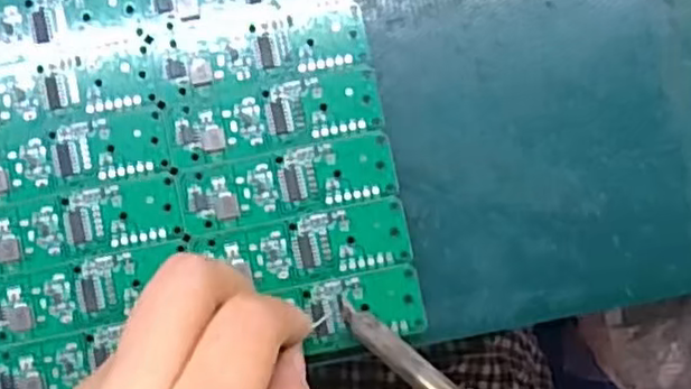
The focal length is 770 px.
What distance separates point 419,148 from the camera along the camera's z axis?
0.859 feet

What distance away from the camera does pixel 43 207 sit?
9.23 inches

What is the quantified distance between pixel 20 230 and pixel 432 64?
146mm

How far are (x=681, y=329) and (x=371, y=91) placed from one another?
576 mm

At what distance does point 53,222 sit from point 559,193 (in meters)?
0.167

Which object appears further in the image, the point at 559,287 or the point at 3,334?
the point at 559,287

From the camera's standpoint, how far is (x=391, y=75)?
0.263 meters

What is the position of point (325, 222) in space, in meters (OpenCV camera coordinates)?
(-0.007, 0.009, 0.245)

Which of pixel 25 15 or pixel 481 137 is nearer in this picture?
pixel 25 15

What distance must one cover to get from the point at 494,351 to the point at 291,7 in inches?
8.58

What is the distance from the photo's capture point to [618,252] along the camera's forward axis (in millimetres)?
267

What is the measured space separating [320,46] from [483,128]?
6.2cm

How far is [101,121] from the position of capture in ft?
0.784

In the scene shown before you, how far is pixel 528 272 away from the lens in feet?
0.867

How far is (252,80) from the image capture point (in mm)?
245

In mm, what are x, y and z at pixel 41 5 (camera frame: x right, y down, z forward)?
(-97, -61, 239)

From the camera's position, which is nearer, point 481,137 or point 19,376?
point 19,376

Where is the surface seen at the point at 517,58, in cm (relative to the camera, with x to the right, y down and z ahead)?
(5.8, -4.6, 26.8)

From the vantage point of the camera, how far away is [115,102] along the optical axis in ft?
0.788

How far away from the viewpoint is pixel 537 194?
0.874ft
